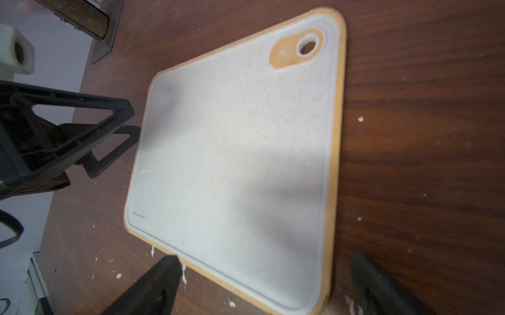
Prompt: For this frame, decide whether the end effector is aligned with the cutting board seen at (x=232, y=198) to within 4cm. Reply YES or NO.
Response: YES

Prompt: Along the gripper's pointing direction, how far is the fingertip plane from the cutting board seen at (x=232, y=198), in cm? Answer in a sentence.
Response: The fingertips would come level with the cutting board seen at (x=232, y=198) after a forward move of 5.4cm.

